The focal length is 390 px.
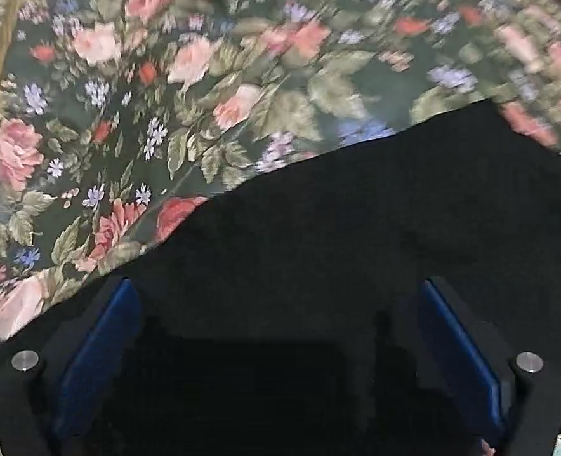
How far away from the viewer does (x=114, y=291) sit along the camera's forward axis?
99mm

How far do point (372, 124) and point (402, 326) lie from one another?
9.9cm

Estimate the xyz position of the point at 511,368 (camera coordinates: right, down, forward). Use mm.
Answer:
(49, 31, 69)

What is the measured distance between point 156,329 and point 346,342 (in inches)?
3.00

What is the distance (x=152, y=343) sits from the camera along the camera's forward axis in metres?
0.150

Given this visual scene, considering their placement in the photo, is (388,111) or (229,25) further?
(229,25)

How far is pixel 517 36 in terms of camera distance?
0.251m

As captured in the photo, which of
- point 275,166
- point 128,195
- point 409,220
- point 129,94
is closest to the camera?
point 409,220

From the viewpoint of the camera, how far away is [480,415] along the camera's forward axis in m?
0.067

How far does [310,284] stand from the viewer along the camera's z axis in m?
0.155

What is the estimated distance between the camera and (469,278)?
159 millimetres

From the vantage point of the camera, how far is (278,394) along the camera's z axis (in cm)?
13.9

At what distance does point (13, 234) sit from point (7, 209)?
0.020m

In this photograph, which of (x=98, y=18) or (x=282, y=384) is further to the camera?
(x=98, y=18)

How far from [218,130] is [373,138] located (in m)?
0.080

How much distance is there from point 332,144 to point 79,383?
0.152 metres

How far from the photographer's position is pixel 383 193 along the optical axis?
6.59 inches

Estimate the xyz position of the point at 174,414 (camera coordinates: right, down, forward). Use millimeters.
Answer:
(-41, 75, 139)

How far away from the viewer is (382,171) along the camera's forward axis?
17.0 centimetres

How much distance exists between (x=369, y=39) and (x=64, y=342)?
22.6 centimetres

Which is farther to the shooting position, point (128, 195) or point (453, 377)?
point (128, 195)

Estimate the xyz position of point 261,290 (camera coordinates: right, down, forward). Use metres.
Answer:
(-0.007, 0.025, 0.154)

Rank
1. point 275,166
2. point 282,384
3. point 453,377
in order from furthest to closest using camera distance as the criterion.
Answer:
point 275,166, point 282,384, point 453,377
